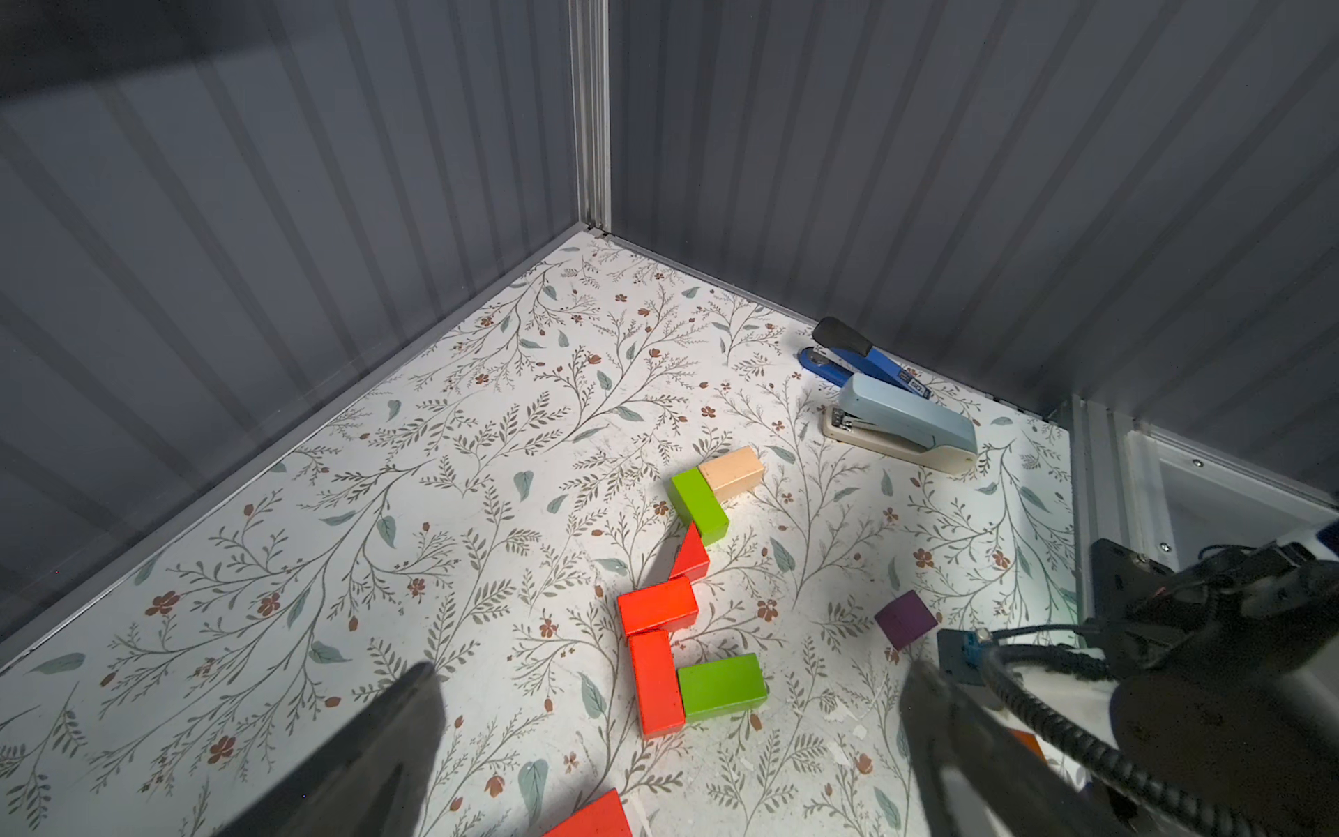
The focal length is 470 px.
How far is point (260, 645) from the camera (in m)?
0.346
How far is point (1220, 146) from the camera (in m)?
0.409
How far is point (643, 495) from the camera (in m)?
0.455
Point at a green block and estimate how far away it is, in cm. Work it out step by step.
Pixel: (722, 687)
Endpoints: (681, 696), (763, 679)
Apparent size = sqrt((763 - 681)^2 + (696 - 679)^2) = 84 px
Real size ≈ 6.0 cm
Depth = focal length * real size / apparent size = 470 * 6.0 / 84 = 33.6 cm
